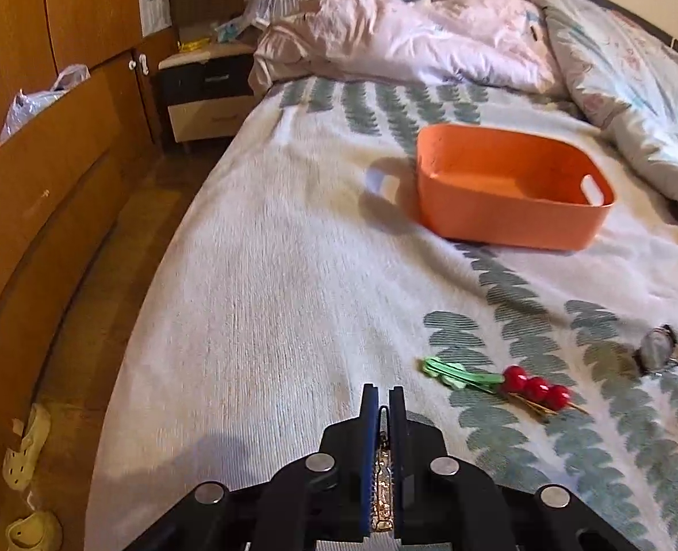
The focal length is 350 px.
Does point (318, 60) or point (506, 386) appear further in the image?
point (318, 60)

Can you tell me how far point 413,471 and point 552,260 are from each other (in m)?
0.303

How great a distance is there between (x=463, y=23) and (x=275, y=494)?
0.938m

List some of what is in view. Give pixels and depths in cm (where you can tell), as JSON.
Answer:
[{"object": "orange basket", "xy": [513, 191]}, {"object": "glittery chain", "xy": [382, 484]}, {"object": "bedspread", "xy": [274, 289], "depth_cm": 27.6}, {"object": "crumpled duvet", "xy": [665, 122]}]

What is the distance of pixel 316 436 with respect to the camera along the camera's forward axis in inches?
7.80

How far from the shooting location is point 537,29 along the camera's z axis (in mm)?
674

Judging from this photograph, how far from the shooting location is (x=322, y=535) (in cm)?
6.0

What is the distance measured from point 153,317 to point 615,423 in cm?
38.7

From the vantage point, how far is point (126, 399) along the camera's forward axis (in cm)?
22.8

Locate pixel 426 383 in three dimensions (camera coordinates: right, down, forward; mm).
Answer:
(58, 72, 225)

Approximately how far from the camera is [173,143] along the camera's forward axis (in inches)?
53.28

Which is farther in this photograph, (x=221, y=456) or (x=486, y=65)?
(x=486, y=65)

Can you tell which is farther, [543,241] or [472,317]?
[543,241]

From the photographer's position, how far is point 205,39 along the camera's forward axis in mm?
1151

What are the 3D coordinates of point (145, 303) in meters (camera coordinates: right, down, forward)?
(-0.190, 0.023, 0.310)

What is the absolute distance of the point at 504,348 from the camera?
0.810ft

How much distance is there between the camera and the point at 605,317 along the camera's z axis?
235mm

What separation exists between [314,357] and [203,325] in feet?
0.315
